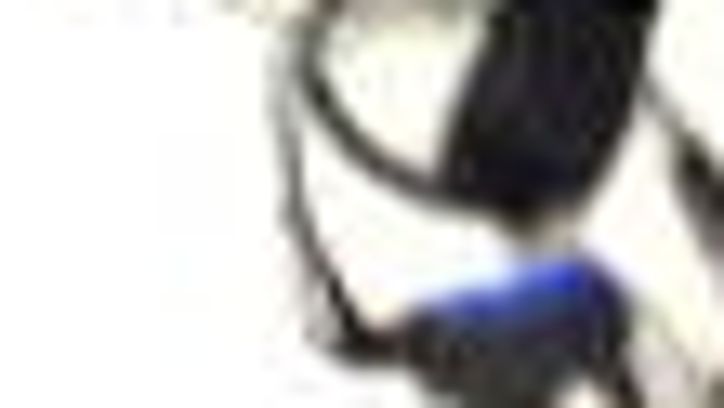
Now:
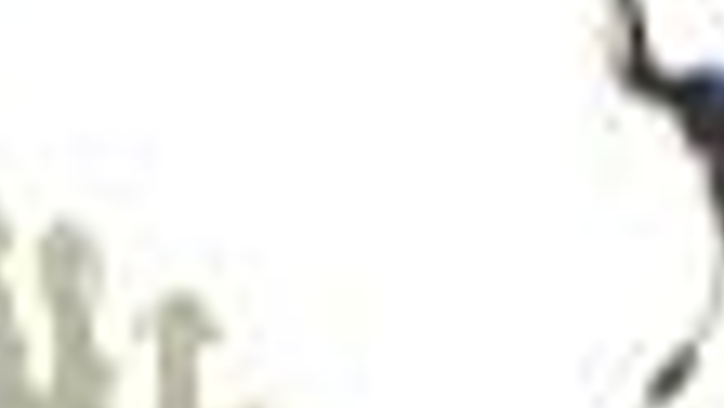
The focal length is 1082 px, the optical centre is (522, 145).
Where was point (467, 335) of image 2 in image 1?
out of view
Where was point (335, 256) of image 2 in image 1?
out of view
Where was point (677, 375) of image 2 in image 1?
out of view
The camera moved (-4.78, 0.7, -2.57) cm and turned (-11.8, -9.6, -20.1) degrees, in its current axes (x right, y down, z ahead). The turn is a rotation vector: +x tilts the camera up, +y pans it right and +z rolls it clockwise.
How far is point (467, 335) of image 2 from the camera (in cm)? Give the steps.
Match in image 1: out of view, so can't triangulate
Depth by eye ≈ 36.4 cm
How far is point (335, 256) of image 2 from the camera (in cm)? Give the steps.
Match in image 1: out of view, so can't triangulate
Depth by eye ≈ 35.6 cm
